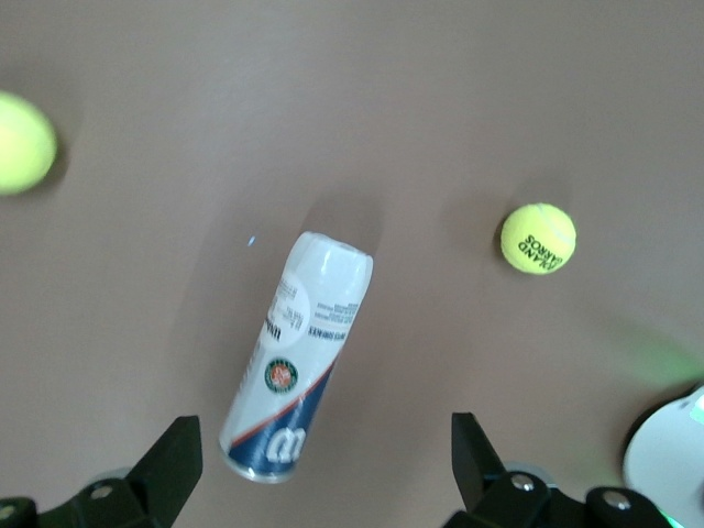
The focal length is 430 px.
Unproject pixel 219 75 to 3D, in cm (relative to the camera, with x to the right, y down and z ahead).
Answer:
(-11.6, -16.3, 36.3)

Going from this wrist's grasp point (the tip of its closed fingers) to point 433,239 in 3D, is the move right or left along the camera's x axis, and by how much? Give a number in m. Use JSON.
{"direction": "right", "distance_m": 0.091}

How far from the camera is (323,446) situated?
1.486 ft

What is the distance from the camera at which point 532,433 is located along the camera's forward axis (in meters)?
0.505

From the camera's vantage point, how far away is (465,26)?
1.300ft

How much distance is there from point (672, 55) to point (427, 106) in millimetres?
278

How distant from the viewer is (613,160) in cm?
45.5

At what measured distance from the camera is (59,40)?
0.335m

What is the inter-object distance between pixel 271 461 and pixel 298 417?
0.045 m

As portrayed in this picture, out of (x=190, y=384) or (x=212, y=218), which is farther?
(x=190, y=384)

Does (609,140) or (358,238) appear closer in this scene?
(358,238)

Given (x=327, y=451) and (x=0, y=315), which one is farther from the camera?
(x=327, y=451)

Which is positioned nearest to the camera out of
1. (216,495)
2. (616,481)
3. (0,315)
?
(0,315)

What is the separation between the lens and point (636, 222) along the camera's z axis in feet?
1.564

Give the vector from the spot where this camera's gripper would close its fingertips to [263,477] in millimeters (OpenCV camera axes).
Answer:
(-68, 124, 202)

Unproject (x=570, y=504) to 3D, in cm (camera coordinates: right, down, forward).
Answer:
(5.3, 5.8, 10.3)

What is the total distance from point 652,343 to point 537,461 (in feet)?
0.662

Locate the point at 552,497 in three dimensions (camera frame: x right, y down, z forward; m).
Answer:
(0.047, 0.055, 0.100)

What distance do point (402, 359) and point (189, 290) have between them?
0.224 metres

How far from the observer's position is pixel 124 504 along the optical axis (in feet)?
0.322

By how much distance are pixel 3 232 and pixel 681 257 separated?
69.7cm

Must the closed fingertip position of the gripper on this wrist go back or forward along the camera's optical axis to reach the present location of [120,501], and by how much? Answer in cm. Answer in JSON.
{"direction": "back", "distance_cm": 6.5}

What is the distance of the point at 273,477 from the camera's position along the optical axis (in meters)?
0.370

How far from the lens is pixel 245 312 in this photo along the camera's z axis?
1.339 ft

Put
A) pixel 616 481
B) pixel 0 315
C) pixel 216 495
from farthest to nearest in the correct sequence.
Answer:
pixel 616 481, pixel 216 495, pixel 0 315

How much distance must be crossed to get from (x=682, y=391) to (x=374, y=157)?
1.640 feet

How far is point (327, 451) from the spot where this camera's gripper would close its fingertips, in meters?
0.324
